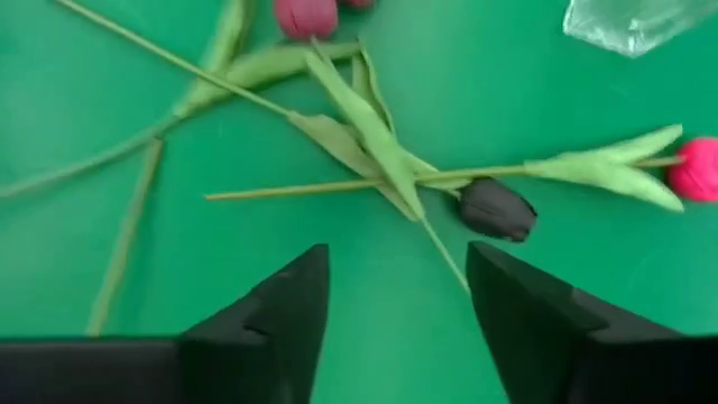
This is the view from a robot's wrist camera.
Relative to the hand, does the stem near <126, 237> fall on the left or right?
Left.
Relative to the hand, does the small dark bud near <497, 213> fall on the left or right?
Right.
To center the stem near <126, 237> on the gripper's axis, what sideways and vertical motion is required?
16.2 cm to the left, 4.9 cm down.
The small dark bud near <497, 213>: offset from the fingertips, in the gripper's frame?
7.1 cm to the right, 2.7 cm down, 10.1 cm forward.
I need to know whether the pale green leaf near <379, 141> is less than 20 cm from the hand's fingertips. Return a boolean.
True
